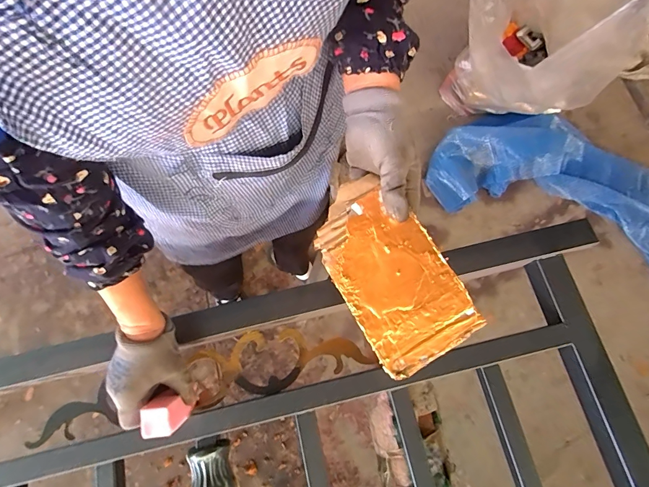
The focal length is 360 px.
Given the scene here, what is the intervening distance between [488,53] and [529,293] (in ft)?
2.676

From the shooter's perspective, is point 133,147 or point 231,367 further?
point 231,367

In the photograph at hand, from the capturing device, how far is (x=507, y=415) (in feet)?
3.750

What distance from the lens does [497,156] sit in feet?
4.543

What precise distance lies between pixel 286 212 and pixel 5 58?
1.638 ft

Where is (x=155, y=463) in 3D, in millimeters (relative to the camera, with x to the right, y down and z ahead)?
(-540, 703, 1162)

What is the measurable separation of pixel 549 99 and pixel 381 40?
1.016 metres

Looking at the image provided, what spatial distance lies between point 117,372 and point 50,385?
114.5 cm

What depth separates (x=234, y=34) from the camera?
0.693 ft

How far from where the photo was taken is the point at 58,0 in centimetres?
16.6

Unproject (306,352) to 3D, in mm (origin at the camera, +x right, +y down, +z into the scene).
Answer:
(-25, 155, 518)

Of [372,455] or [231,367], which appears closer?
[231,367]

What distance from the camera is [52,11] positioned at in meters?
0.168

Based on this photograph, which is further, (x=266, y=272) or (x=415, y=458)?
(x=266, y=272)

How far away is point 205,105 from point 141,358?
300mm

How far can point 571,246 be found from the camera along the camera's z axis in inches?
20.27

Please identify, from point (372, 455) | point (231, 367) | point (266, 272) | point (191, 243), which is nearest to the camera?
point (231, 367)

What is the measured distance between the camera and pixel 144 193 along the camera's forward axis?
46.6 centimetres

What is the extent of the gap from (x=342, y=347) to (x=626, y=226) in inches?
56.42

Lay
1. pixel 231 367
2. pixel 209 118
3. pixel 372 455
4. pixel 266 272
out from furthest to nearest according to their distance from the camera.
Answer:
pixel 266 272 > pixel 372 455 > pixel 231 367 > pixel 209 118

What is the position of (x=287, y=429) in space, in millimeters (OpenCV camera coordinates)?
(-120, 598, 1167)

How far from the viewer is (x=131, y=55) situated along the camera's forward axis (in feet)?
0.650

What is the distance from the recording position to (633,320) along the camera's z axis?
49.44 inches
